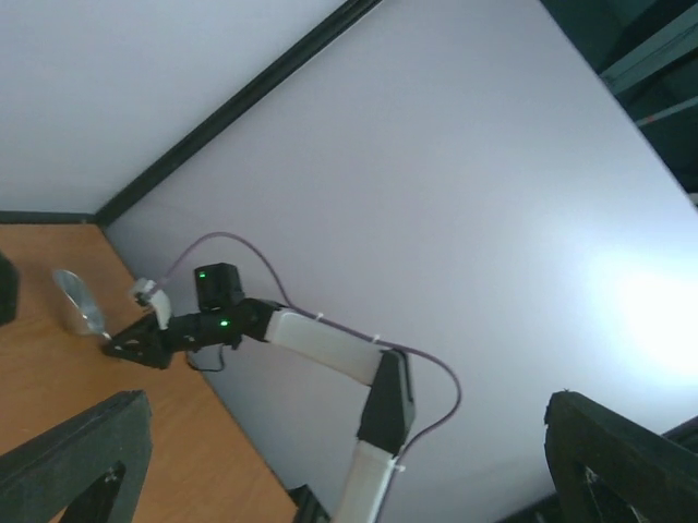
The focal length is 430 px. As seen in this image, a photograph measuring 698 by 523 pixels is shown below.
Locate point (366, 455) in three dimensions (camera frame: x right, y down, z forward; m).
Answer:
(0.029, 0.254, 0.562)

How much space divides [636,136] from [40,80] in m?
0.95

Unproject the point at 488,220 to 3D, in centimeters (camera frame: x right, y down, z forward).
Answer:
(27.9, -8.4, 83.0)

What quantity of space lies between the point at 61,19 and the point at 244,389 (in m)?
0.71

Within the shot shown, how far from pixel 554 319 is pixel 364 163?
1.579 feet

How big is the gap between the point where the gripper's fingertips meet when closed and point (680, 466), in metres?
0.06

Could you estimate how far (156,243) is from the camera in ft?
3.02

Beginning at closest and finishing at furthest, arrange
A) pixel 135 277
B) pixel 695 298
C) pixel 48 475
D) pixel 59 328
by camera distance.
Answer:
pixel 48 475, pixel 59 328, pixel 695 298, pixel 135 277

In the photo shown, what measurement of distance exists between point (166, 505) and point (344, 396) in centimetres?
39.5

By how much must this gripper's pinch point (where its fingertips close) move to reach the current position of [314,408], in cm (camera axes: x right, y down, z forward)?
(-6.5, 27.3, 81.3)

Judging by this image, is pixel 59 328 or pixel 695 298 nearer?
pixel 59 328

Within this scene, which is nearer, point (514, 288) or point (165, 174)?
point (514, 288)

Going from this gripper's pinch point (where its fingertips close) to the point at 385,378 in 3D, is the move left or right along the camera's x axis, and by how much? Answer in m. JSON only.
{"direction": "right", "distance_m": 0.054}

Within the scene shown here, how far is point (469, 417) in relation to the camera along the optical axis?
85.9 cm

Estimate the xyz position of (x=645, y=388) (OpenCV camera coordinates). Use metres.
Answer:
(0.579, 0.240, 0.813)

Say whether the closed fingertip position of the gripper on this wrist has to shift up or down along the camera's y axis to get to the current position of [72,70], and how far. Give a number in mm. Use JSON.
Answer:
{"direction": "up", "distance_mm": 280}

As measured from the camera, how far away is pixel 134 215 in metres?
0.92

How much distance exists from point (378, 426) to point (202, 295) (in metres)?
0.34

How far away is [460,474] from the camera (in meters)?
0.87

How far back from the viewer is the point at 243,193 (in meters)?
0.89

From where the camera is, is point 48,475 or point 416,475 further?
point 416,475

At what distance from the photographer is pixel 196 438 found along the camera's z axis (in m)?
0.73

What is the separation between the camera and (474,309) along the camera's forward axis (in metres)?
0.84

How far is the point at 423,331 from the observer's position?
86.2cm

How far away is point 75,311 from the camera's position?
25.06 inches

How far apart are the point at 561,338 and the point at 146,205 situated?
0.90 m

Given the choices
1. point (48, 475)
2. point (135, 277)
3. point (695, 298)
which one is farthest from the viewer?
point (135, 277)
